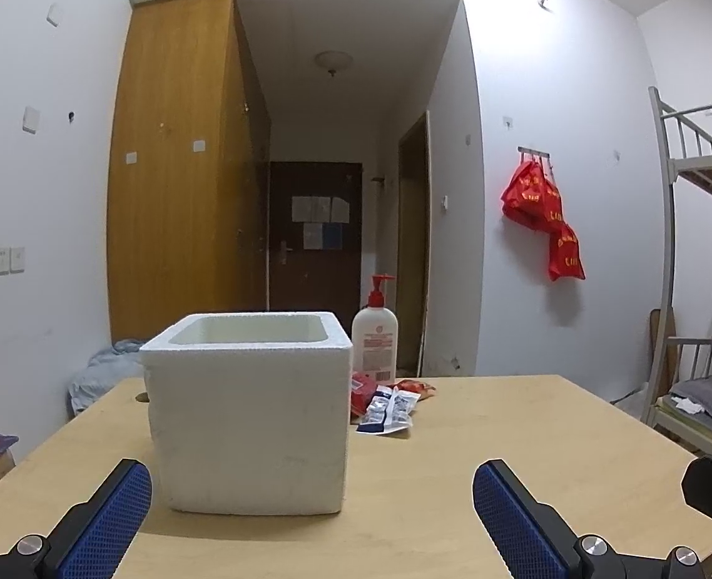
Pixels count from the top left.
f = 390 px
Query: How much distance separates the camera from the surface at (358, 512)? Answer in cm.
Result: 32
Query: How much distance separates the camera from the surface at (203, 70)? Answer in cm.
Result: 166
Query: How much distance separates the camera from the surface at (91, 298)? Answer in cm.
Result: 150
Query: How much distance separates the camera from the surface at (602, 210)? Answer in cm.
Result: 190
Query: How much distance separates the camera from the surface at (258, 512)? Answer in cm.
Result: 30
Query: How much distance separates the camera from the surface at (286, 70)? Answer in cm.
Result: 289
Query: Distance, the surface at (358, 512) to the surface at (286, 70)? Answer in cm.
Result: 337
